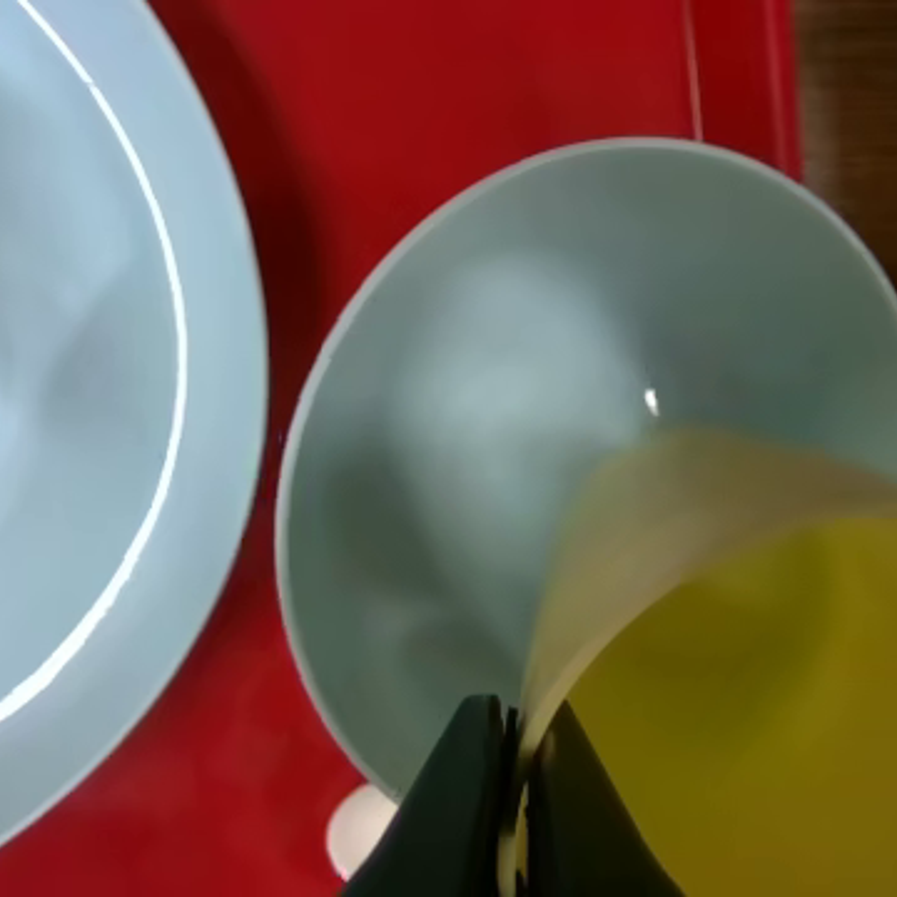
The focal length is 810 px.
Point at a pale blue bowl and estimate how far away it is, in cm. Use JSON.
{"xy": [634, 290], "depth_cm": 15.5}
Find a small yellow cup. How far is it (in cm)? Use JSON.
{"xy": [888, 693], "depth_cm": 12.5}
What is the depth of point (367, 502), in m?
0.142
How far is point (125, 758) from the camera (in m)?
0.154
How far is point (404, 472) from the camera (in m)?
0.148
